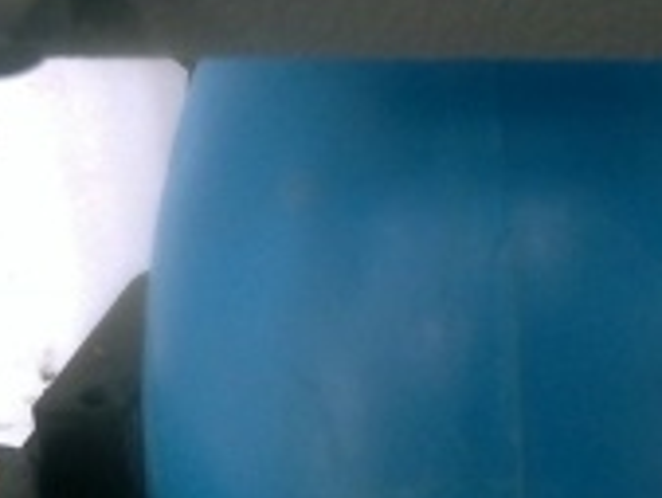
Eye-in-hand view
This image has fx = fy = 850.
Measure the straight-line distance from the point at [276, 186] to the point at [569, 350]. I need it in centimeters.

2.7

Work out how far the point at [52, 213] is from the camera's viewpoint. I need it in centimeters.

29.2

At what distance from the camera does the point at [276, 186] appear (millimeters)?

69

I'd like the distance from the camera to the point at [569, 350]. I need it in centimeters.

6.3

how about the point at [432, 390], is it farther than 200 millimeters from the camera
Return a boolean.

False

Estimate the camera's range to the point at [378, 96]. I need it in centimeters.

6.8

